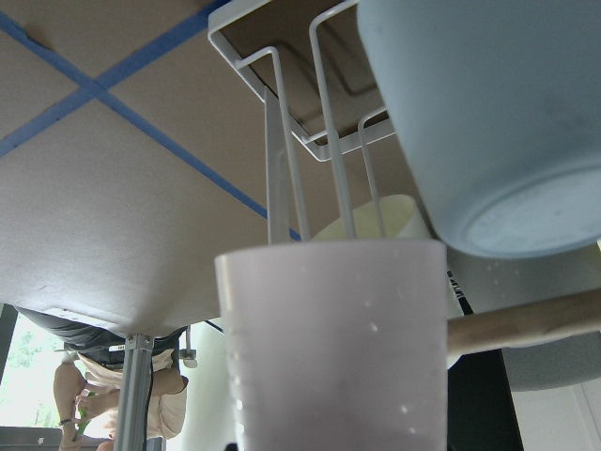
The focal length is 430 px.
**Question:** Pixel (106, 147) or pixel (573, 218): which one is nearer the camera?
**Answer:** From the camera's viewpoint, the closer of pixel (106, 147) and pixel (573, 218) is pixel (573, 218).

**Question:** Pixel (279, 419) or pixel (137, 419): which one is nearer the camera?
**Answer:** From the camera's viewpoint, the closer of pixel (279, 419) and pixel (137, 419) is pixel (279, 419).

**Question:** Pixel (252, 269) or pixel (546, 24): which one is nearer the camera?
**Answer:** From the camera's viewpoint, the closer of pixel (252, 269) and pixel (546, 24) is pixel (546, 24).

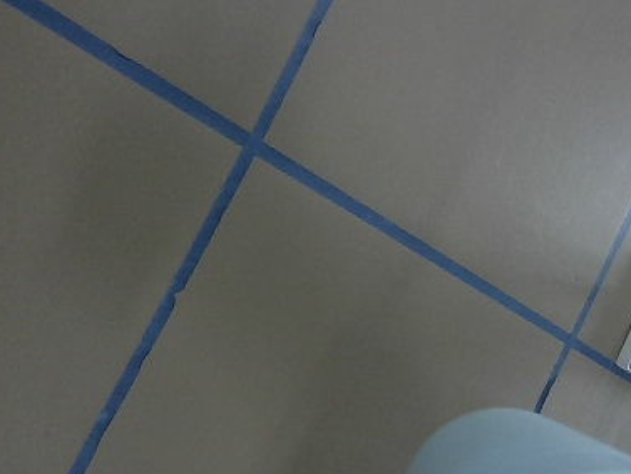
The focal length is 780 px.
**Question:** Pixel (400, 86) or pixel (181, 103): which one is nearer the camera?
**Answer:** From the camera's viewpoint, the closer of pixel (400, 86) and pixel (181, 103) is pixel (181, 103).

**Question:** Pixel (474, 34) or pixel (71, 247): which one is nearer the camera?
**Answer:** From the camera's viewpoint, the closer of pixel (474, 34) and pixel (71, 247) is pixel (71, 247).

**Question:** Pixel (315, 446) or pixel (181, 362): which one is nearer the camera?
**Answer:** From the camera's viewpoint, the closer of pixel (315, 446) and pixel (181, 362) is pixel (181, 362).

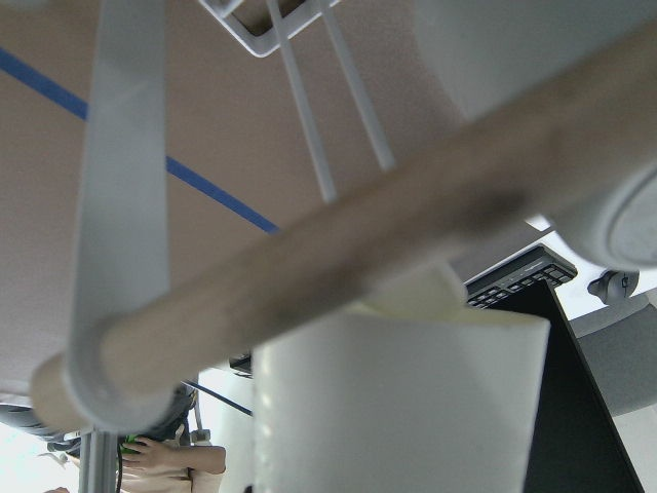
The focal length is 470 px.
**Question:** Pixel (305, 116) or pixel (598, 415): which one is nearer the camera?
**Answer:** From the camera's viewpoint, the closer of pixel (305, 116) and pixel (598, 415) is pixel (305, 116).

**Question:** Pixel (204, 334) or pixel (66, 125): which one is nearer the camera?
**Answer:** From the camera's viewpoint, the closer of pixel (204, 334) and pixel (66, 125) is pixel (204, 334).

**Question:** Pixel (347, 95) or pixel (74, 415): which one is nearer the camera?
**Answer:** From the camera's viewpoint, the closer of pixel (347, 95) and pixel (74, 415) is pixel (74, 415).

